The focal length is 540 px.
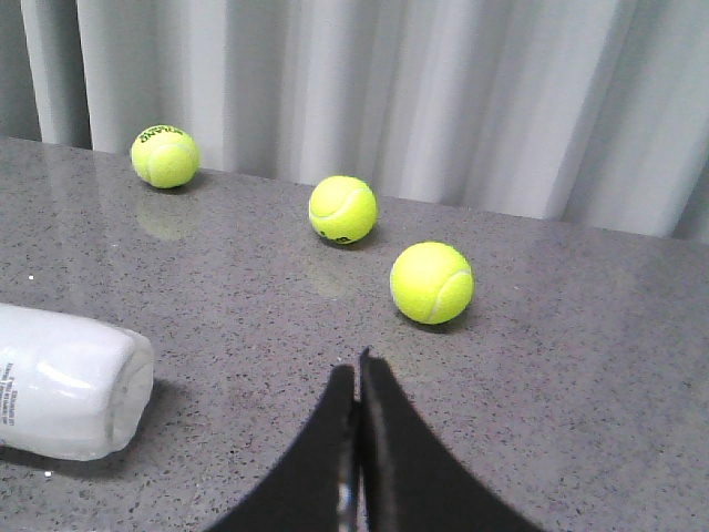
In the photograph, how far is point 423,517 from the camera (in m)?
0.063

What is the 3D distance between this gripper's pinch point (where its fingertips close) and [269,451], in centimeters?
23.1

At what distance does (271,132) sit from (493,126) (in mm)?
267

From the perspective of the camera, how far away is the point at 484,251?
1.891 ft

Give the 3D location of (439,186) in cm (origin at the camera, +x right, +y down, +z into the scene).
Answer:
(10.8, -8.1, 66.7)

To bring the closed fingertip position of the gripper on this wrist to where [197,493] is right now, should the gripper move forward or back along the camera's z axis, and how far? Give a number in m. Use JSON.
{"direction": "forward", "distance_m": 0.180}

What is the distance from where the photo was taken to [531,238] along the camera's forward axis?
616mm

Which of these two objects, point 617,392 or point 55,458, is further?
point 617,392

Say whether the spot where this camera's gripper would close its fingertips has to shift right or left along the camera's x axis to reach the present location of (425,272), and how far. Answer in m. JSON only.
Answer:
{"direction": "right", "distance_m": 0.055}

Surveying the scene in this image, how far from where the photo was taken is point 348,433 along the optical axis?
85mm

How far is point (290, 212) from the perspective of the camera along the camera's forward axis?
596mm

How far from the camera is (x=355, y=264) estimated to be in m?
0.520

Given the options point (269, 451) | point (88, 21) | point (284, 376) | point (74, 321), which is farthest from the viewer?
point (88, 21)

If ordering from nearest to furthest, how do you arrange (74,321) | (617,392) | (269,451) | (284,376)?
(74,321) → (269,451) → (284,376) → (617,392)

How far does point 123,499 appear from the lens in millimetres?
289

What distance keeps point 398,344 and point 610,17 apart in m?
0.405

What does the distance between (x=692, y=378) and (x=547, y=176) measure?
11.30 inches

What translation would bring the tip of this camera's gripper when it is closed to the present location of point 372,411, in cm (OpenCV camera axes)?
(0.1, -0.6, -2.6)

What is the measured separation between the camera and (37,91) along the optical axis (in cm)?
64.8

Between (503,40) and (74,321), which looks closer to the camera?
(74,321)

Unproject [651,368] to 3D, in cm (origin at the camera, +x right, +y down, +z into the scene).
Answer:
(24.1, 9.2, 44.0)

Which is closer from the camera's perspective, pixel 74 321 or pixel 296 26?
pixel 74 321

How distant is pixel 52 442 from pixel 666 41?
0.657 metres

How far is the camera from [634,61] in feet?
1.983

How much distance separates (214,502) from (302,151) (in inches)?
17.73

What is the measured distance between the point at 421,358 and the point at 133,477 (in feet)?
0.690

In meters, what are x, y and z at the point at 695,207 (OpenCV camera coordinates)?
(0.418, -0.055, 0.669)
